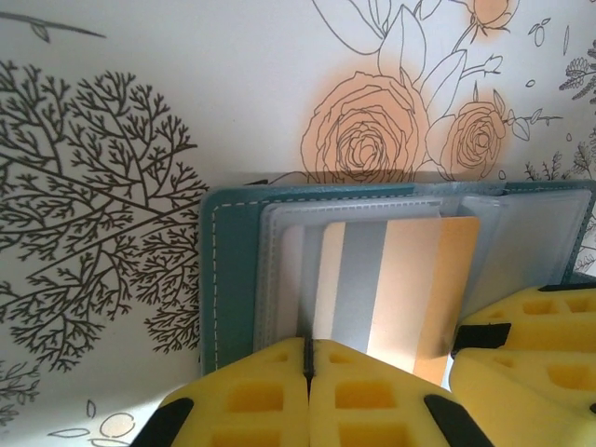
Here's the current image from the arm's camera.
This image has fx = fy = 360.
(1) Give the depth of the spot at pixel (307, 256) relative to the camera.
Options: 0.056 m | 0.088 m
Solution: 0.088 m
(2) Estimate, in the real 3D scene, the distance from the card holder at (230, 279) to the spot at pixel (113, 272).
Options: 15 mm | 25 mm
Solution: 25 mm
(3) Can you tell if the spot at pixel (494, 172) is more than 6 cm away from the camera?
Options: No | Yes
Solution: Yes
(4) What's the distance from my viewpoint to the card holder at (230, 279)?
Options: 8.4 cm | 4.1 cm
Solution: 8.4 cm
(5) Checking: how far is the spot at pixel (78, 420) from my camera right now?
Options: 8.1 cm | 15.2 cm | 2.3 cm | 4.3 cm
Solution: 8.1 cm
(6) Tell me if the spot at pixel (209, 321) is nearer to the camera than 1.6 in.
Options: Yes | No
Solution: No
